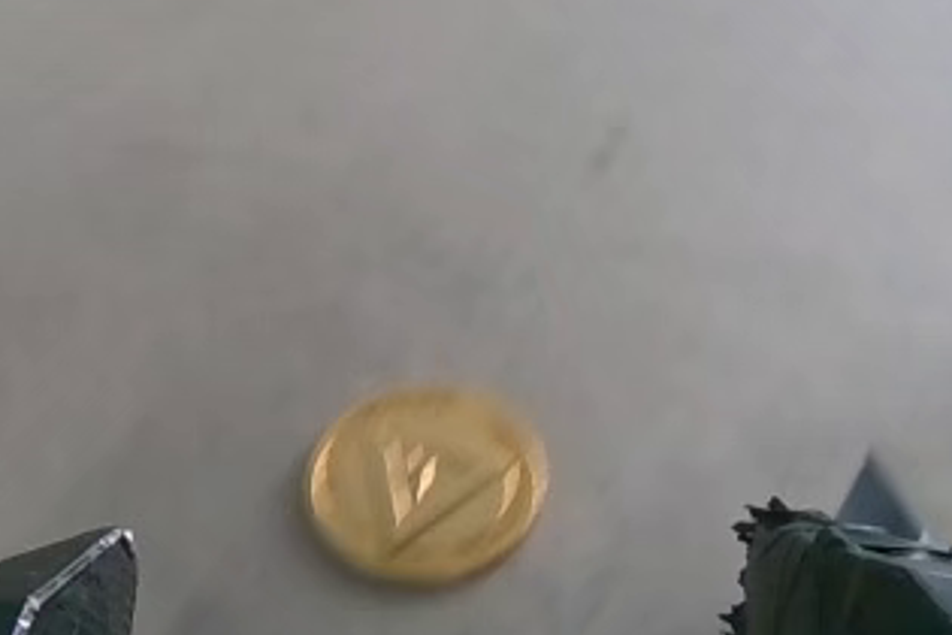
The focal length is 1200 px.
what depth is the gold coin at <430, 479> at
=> About 11.9 cm
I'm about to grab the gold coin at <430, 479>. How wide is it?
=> About 2.4 cm
